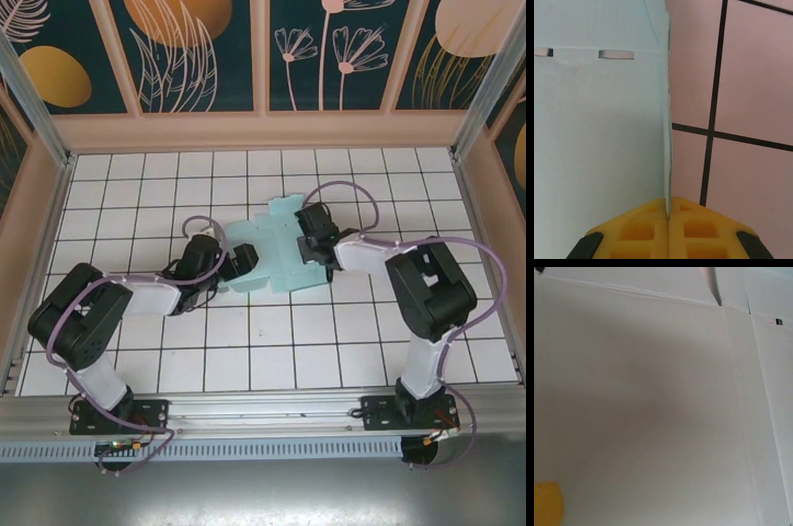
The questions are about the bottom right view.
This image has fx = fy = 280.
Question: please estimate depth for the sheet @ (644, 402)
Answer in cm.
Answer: The sheet @ (644, 402) has a depth from the camera of 13.9 cm.

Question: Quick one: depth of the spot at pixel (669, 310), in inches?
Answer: The z-distance from the camera to the spot at pixel (669, 310) is 6.3 in.

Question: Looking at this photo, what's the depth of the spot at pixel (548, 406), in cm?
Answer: The z-distance from the camera to the spot at pixel (548, 406) is 11.5 cm.

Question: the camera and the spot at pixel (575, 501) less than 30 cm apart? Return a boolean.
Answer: True

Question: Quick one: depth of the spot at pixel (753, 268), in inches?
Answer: The distance from the camera to the spot at pixel (753, 268) is 8.4 in.

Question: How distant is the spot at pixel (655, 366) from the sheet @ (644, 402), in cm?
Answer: Measured point to point, the sheet @ (644, 402) and the spot at pixel (655, 366) are 2.1 cm apart.

